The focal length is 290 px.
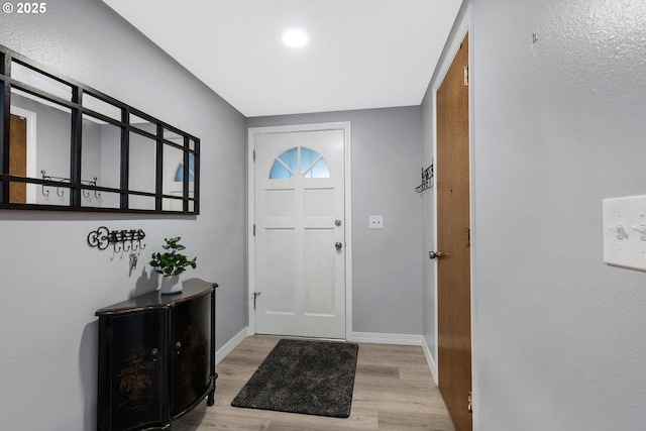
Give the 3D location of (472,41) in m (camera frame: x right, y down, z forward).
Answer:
(0.69, -0.80, 1.35)

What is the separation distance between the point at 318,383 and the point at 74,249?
1.79 metres

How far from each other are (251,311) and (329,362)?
1.08 metres

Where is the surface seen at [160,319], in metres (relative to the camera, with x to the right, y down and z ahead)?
(-0.83, 0.53, 1.49)

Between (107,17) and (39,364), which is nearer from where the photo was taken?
(39,364)

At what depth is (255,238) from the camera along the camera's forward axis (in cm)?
317

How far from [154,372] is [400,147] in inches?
104

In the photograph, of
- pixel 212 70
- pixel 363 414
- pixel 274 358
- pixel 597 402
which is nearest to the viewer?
pixel 597 402

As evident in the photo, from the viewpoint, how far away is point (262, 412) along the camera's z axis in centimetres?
189

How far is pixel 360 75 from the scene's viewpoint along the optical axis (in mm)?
2273

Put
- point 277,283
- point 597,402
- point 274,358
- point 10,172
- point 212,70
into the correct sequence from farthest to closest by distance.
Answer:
point 277,283
point 274,358
point 212,70
point 10,172
point 597,402

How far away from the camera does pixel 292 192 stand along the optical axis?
311 cm

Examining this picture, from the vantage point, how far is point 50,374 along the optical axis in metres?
1.24

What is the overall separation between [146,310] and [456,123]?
6.32 ft

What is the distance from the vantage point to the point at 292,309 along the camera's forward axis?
3111 millimetres

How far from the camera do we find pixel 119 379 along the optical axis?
1397 millimetres

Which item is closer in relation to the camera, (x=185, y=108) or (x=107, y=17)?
(x=107, y=17)

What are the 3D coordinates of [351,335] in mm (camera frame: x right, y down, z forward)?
(295, 1233, 2996)

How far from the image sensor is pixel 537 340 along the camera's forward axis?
0.84 m

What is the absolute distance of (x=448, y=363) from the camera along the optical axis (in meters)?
1.84

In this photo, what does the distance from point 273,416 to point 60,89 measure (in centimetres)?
209

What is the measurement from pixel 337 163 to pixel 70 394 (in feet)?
8.32
